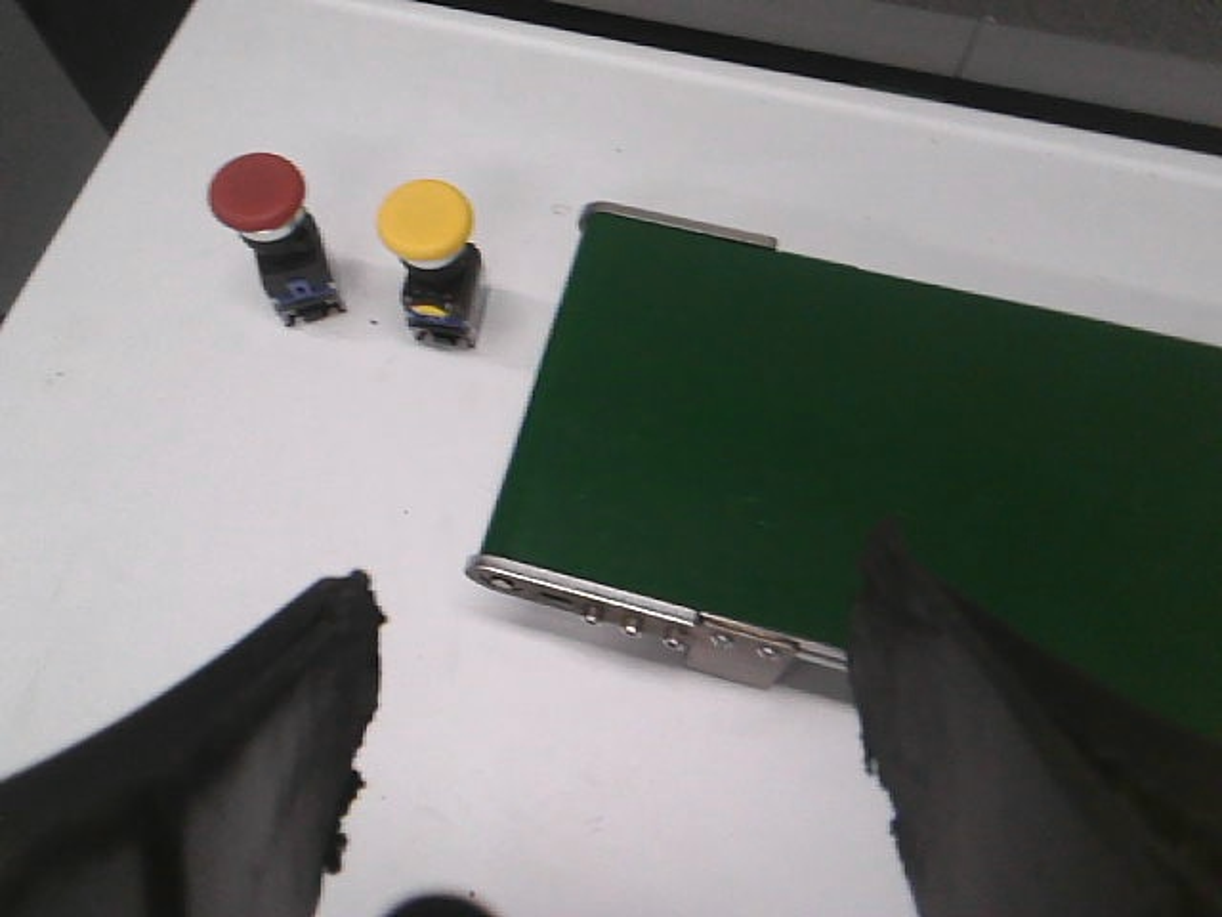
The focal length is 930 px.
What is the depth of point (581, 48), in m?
0.51
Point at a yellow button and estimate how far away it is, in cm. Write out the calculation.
Pixel: (426, 218)
Edge pixels: (379, 220), (472, 220)
Apparent span = 472 − 379 = 93 px
True span ≈ 3.7 cm
Distance from the camera = focal length × true span / apparent span = 930 × 3.7 / 93 = 37.0 cm
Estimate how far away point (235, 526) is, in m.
0.39
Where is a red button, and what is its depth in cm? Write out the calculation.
Pixel: (256, 191)
Edge pixels: (210, 192), (304, 192)
Apparent span = 304 − 210 = 94 px
True span ≈ 3.7 cm
Distance from the camera = focal length × true span / apparent span = 930 × 3.7 / 94 = 36.6 cm
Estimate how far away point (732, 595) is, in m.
0.31
